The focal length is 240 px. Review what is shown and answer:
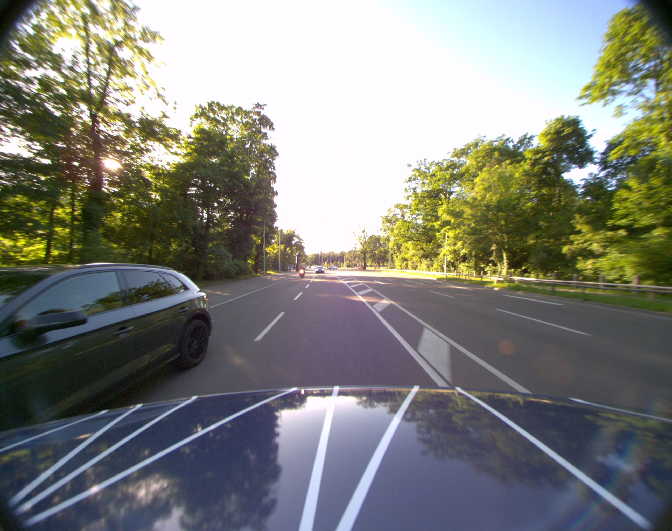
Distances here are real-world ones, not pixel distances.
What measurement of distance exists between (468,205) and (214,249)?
28.2 metres

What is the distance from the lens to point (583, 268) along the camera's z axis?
14.4 meters

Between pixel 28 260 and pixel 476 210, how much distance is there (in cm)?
3462

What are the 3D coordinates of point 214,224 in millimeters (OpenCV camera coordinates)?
(-13074, -4628, 25050)

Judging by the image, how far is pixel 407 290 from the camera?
14758 millimetres

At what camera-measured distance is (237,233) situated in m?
25.7

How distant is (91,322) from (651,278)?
19519 mm

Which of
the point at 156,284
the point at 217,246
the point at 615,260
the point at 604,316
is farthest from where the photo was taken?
the point at 217,246

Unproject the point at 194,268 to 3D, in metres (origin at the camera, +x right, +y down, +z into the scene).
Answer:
(-13.97, 0.02, 23.09)

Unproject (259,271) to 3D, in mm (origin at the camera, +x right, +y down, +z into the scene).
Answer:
(-13193, 587, 40276)

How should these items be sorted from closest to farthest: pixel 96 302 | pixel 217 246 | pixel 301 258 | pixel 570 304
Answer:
1. pixel 96 302
2. pixel 570 304
3. pixel 217 246
4. pixel 301 258

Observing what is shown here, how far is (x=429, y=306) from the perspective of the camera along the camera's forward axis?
8936mm

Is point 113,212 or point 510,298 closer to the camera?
point 510,298

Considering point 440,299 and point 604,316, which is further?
point 440,299

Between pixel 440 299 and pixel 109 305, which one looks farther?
pixel 440 299

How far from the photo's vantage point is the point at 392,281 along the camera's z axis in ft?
70.2

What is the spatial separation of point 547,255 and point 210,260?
30635 mm

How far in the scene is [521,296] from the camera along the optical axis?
1178 centimetres

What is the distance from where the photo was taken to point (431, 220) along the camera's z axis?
113 feet

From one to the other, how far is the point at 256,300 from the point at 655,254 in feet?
62.4

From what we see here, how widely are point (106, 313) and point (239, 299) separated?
10.3 m

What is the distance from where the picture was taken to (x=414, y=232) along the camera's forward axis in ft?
138

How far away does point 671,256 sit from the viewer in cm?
1081
